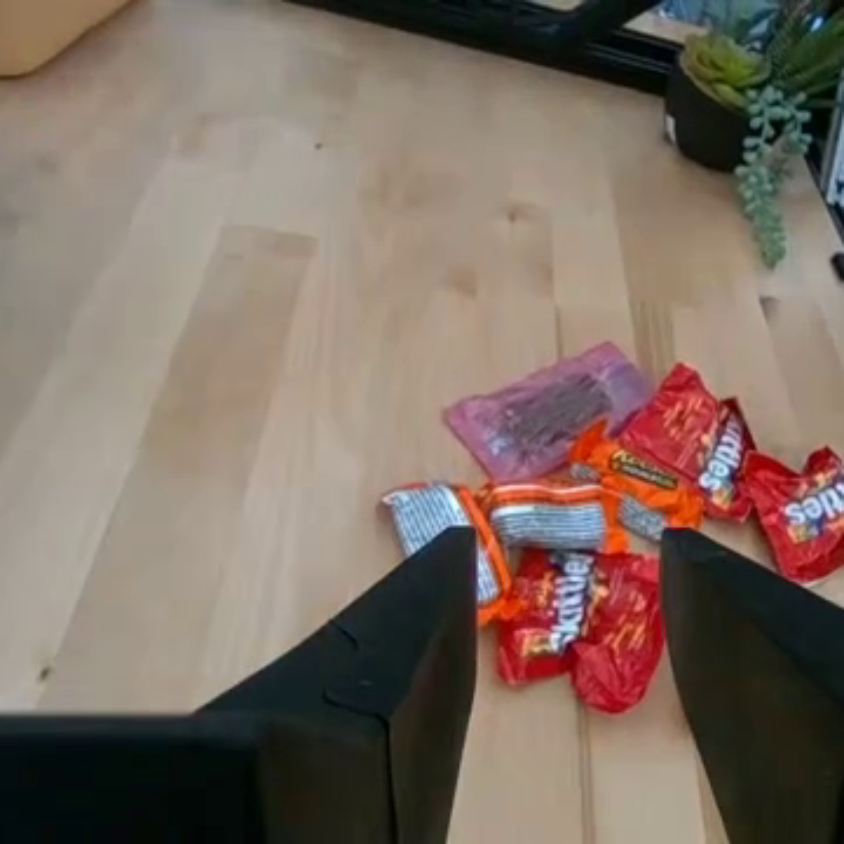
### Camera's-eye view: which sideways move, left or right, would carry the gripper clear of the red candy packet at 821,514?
left

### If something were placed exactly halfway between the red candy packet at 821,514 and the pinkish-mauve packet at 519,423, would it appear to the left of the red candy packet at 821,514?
yes

